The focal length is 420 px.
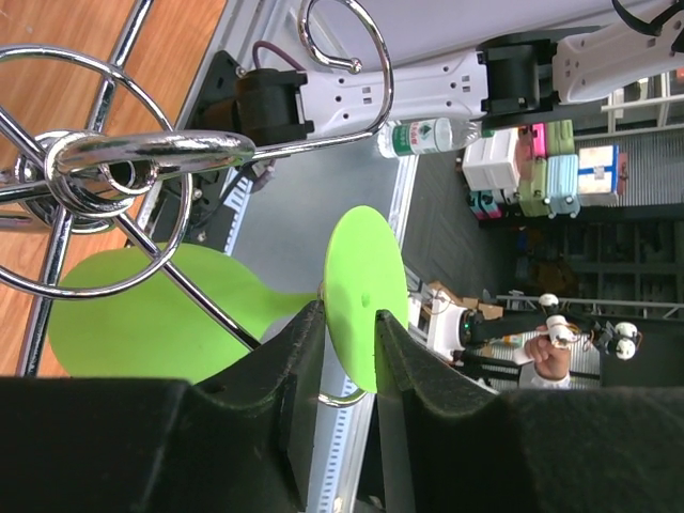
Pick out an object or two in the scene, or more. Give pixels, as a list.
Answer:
- chrome wine glass rack [121, 158]

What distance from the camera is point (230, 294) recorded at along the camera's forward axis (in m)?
0.193

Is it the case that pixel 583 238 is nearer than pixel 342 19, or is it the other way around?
pixel 342 19

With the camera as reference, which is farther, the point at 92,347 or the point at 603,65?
the point at 603,65

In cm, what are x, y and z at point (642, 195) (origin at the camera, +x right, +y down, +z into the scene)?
(260.7, -57.9, 365.6)

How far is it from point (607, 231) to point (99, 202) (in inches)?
193.83

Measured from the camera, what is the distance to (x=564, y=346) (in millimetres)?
929

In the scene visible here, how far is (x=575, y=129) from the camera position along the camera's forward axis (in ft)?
13.107

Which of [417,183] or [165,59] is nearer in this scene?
[165,59]

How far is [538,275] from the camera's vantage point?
5.005 meters

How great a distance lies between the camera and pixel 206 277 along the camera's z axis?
198 millimetres

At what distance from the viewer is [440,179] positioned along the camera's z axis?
3.362 meters

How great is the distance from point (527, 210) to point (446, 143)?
3454 millimetres

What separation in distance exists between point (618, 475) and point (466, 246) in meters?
4.038

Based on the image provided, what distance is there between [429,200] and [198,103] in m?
2.785

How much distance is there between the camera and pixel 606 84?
0.375m

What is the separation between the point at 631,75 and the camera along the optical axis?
1.154 feet

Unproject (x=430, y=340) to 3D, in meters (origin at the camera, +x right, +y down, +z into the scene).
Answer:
(0.205, 0.201, 1.050)
